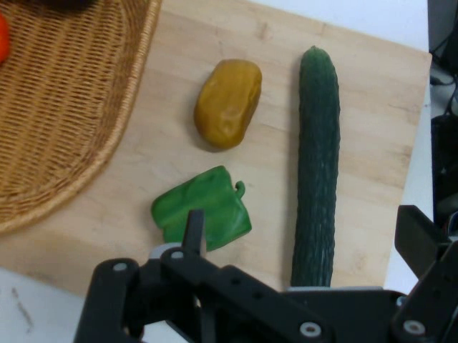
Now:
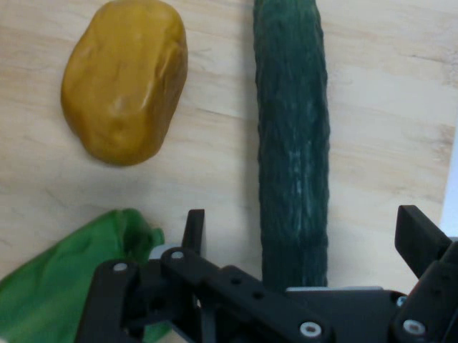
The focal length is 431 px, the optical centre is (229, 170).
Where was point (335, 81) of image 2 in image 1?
[343, 116]
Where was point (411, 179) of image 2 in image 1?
[385, 173]
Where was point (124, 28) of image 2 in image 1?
[233, 73]
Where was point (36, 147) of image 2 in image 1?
[168, 136]
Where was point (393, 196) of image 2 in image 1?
[375, 182]
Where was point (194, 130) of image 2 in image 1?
[260, 135]
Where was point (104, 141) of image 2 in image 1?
[215, 132]
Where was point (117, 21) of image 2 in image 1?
[229, 70]
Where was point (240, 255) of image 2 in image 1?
[284, 207]
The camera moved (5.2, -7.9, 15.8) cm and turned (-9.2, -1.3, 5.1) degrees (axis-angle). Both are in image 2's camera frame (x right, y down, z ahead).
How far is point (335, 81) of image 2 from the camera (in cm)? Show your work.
Match in image 1: (343, 116)
Lens distortion: small
With the camera's turn undone = (343, 116) rotated by (9.2, 1.3, -5.1) degrees = (349, 32)
Parallax in y = 32 − 81 = -49 px
Pixels from centre = 32 − 170 = -138 px
Depth = (focal length × move down − pixels from centre × move ahead) ÷ parallax = (431 × (-7.9) − (-138) × 15.8) ÷ (-49) = (-3404.9 − (-2180.4)) ÷ (-49) = -1224.5 ÷ (-49) = 25.0 cm
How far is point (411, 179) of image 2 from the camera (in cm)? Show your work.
Match in image 1: (385, 173)
Lens distortion: small
With the camera's turn undone = (385, 173) rotated by (9.2, 1.3, -5.1) degrees = (395, 88)
Parallax in y = 88 − 179 = -91 px
Pixels from centre = 88 − 170 = -82 px
Depth = (focal length × move down − pixels from centre × move ahead) ÷ parallax = (431 × (-7.9) − (-82) × 15.8) ÷ (-91) = (-3404.9 − (-1295.6)) ÷ (-91) = -2109.3 ÷ (-91) = 23.2 cm
